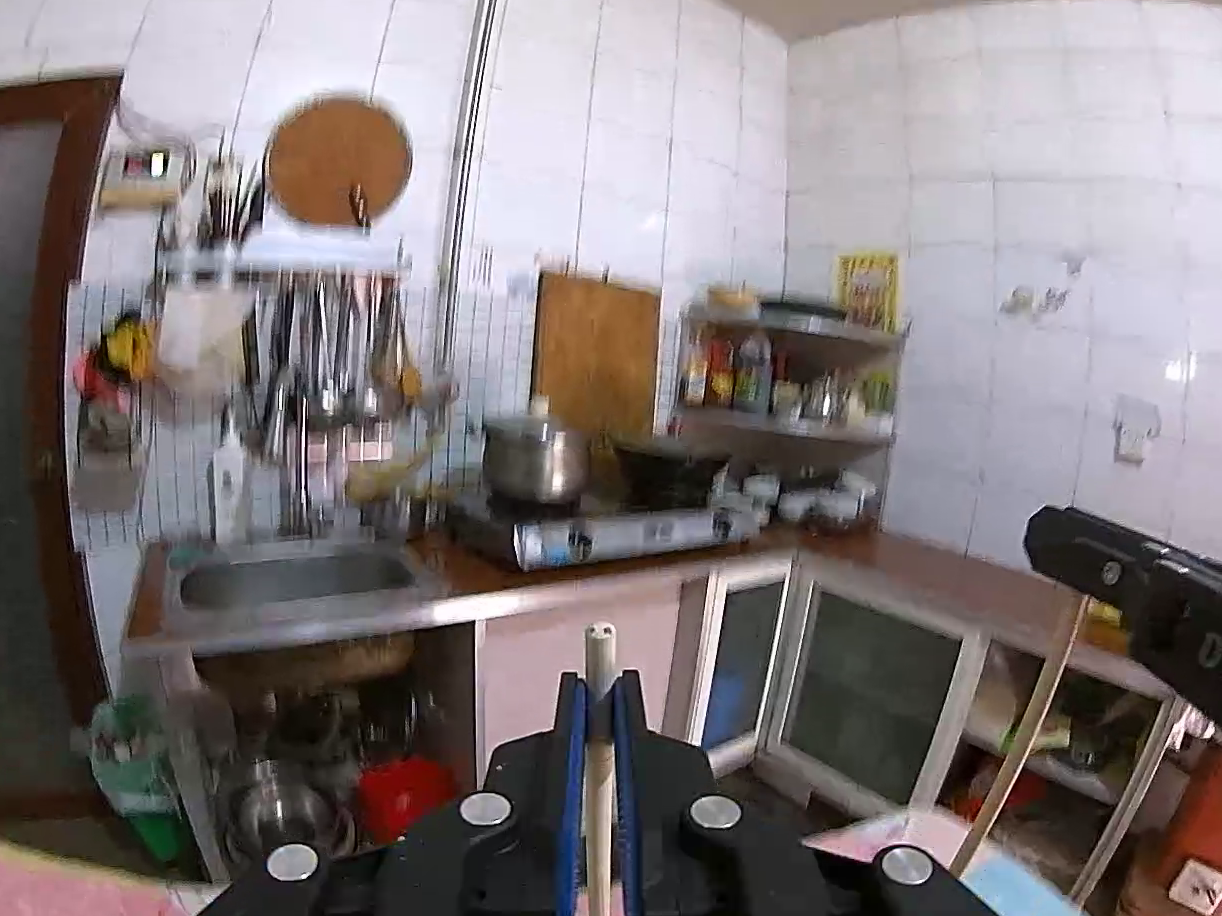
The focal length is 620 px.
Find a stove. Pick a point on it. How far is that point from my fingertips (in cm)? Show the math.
Where the fingertips would meet: at (596, 701), depth ≈ 13.1 cm
Stove: at (528, 537), depth ≈ 117.6 cm
Forward = object depth - fingertip depth = 117.6 - 13.1 = 104.5 cm
Right of the fingertips ≈ -13.1 cm
Down from the fingertips ≈ -3.9 cm
Total distance = sqrt(forward^2 + right^2 + down^2) = sqrt(104.5^2 + (-13.1)^2 + (-3.9)^2) = 105.4 cm
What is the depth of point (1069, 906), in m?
0.332
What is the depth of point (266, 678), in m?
0.937
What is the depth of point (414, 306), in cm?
140.0
